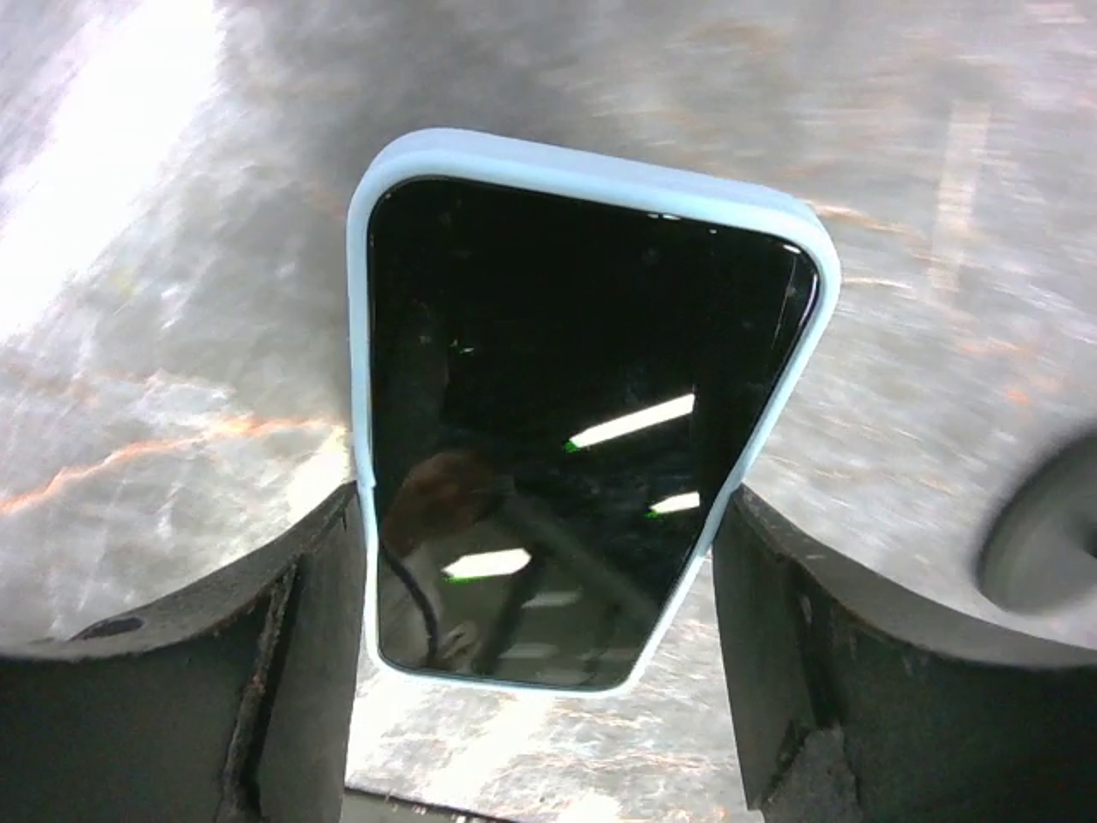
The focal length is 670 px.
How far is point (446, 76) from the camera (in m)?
0.16
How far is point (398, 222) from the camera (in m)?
0.10
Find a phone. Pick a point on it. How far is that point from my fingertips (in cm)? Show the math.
Where the fingertips would meet: at (551, 498), depth: about 14.9 cm
Phone: at (575, 431), depth: about 12.5 cm
Ahead = object depth - fingertip depth = 12.5 - 14.9 = -2.4 cm
Right of the fingertips: about 0.5 cm
Down from the fingertips: about -1.5 cm
Total distance = sqrt(ahead^2 + right^2 + down^2) = sqrt((-2.4)^2 + 0.5^2 + (-1.5)^2) = 2.9 cm
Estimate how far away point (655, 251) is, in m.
0.10
